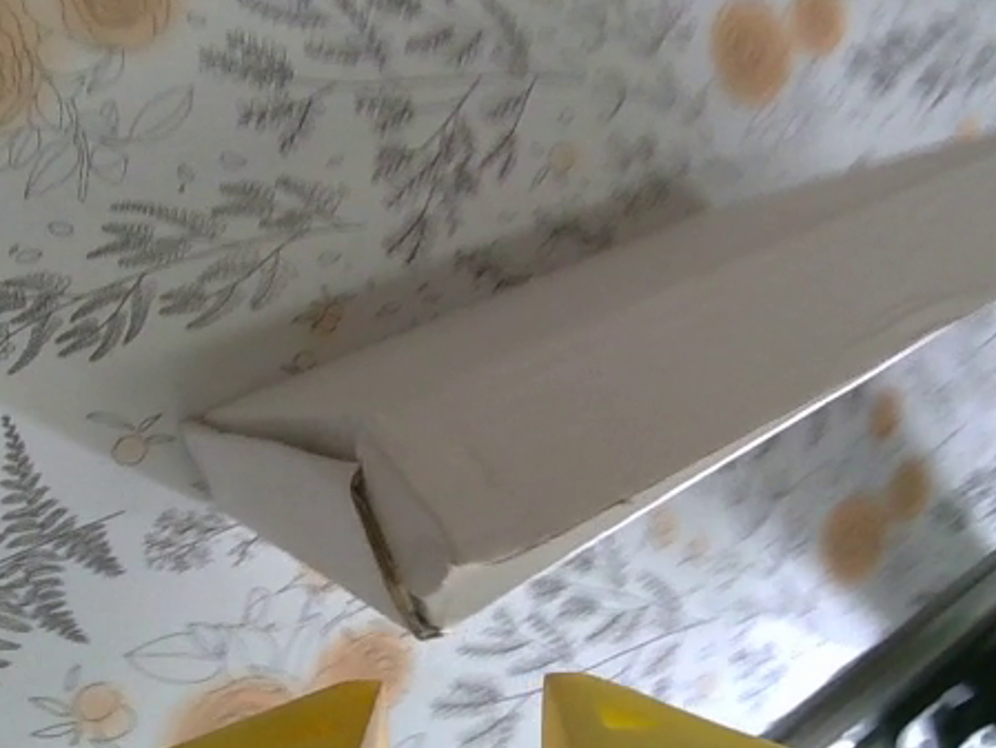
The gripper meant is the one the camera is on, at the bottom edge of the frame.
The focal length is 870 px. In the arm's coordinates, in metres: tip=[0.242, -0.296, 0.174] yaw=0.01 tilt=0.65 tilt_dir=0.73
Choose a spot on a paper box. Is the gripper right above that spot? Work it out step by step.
Paper box: at (435, 467)
Going straight down, the gripper lands at: (171, 516)
Error right in the image ≈ 0.006 m
Error up in the image ≈ 0.026 m
Image right, in the arm's axes = (cos(yaw), sin(yaw)) = (cos(0.01), sin(0.01)) = (1.000, 0.010)
Image up, in the arm's axes = (-sin(yaw), cos(yaw)) = (-0.010, 1.000)
Move = error right × image right + error up × image up = 0.006 × (1.000, 0.010) + 0.026 × (-0.010, 1.000) = (0.006, 0.026) m
New position = tip + move = (0.242, -0.296) + (0.006, 0.026) = (0.248, -0.270) m
Distance to move = √(0.006² + 0.026²) = 0.027 m
Lined up (within 0.02 m)? 0.027 ≥ 0.02, so no
